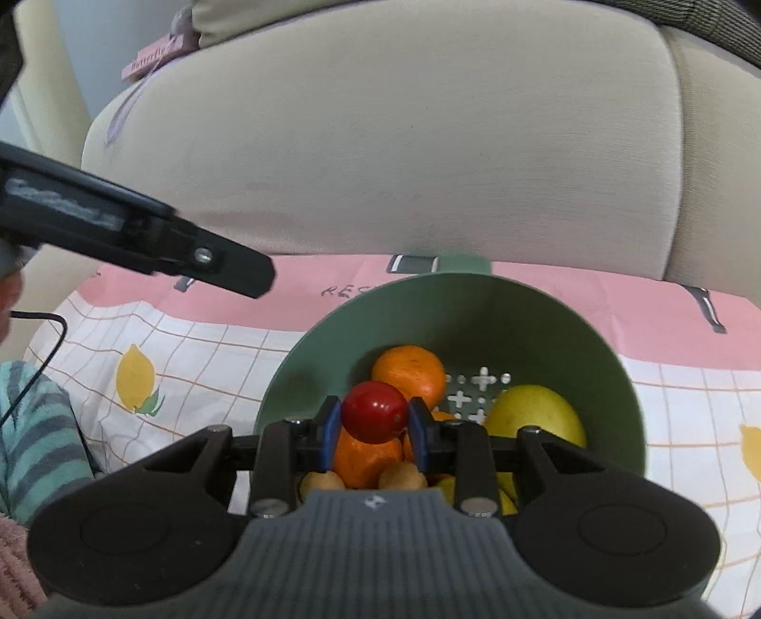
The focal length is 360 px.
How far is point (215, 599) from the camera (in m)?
0.034
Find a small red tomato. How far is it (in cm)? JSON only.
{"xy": [374, 411], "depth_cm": 13.0}
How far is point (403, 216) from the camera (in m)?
0.334
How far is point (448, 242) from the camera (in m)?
0.333
